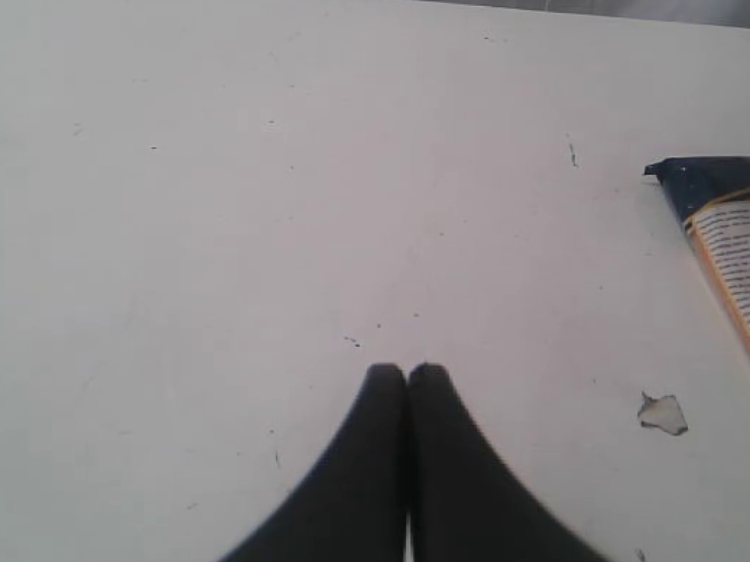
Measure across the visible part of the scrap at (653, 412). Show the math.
Actual span ≈ 2.0 cm
Edges: (637, 411), (683, 416)
Span in pixels = √((683 - 637)² + (416 - 411)²) = 46 px
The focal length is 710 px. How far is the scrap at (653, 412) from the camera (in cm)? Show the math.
Depth = focal length · actual span / span in pixels = 710 · 2.0 / 46 = 30.9 cm
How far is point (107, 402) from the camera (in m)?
0.295
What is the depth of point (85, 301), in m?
0.341
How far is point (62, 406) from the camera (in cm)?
29.2
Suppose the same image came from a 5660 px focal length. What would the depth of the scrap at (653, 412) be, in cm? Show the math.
Depth = focal length · actual span / span in pixels = 5660 · 2.0 / 46 = 246.1 cm
